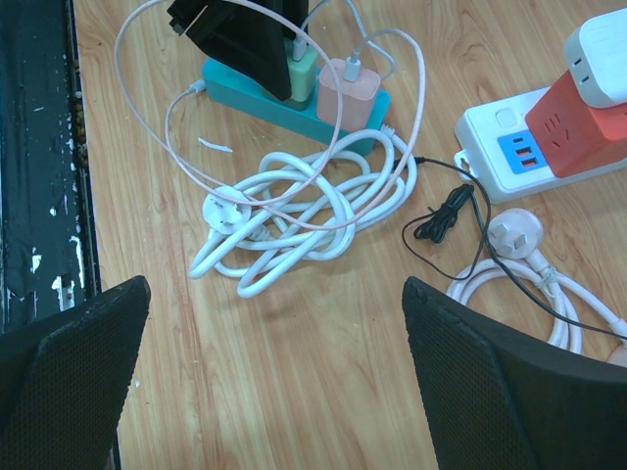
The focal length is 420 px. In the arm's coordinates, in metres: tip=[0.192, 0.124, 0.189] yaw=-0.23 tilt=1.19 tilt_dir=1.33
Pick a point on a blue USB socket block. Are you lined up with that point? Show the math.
Blue USB socket block: at (518, 144)
Spot straight below the gripper: (277, 334)
Offset right in the image ≈ 0.187 m
Offset up in the image ≈ 0.143 m
Image right, in the arm's axes = (cos(yaw), sin(yaw)) = (cos(-0.23), sin(-0.23)) = (0.974, -0.228)
Image up, in the arm's axes = (-sin(yaw), cos(yaw)) = (0.228, 0.974)
Move = offset right · image right + offset up · image up = 0.187 · (0.974, -0.228) + 0.143 · (0.228, 0.974) = (0.215, 0.097) m
Target = tip + move = (0.192, 0.124) + (0.215, 0.097) = (0.407, 0.221) m
Distance to move = √(0.215² + 0.097²) = 0.236 m
Lined up (within 0.02 m)? 0.236 ≥ 0.02, so no
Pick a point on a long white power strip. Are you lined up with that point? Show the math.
Long white power strip: at (492, 129)
Spot straight below the gripper: (277, 334)
Offset right in the image ≈ 0.169 m
Offset up in the image ≈ 0.158 m
Image right, in the arm's axes = (cos(yaw), sin(yaw)) = (cos(-0.23), sin(-0.23)) = (0.974, -0.228)
Image up, in the arm's axes = (-sin(yaw), cos(yaw)) = (0.228, 0.974)
Move = offset right · image right + offset up · image up = 0.169 · (0.974, -0.228) + 0.158 · (0.228, 0.974) = (0.201, 0.115) m
Target = tip + move = (0.192, 0.124) + (0.201, 0.115) = (0.393, 0.239) m
Distance to move = √(0.201² + 0.115²) = 0.232 m
Lined up (within 0.02 m)? 0.232 ≥ 0.02, so no
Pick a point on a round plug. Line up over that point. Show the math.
Round plug: at (226, 215)
Spot straight below the gripper: (277, 334)
Offset right in the image ≈ -0.037 m
Offset up in the image ≈ 0.079 m
Image right, in the arm's axes = (cos(yaw), sin(yaw)) = (cos(-0.23), sin(-0.23)) = (0.974, -0.228)
Image up, in the arm's axes = (-sin(yaw), cos(yaw)) = (0.228, 0.974)
Move = offset right · image right + offset up · image up = -0.037 · (0.974, -0.228) + 0.079 · (0.228, 0.974) = (-0.018, 0.085) m
Target = tip + move = (0.192, 0.124) + (-0.018, 0.085) = (0.174, 0.209) m
Distance to move = √((-0.018)² + 0.085²) = 0.087 m
Lined up before the move (within 0.02 m)? 0.087 ≥ 0.02, so no
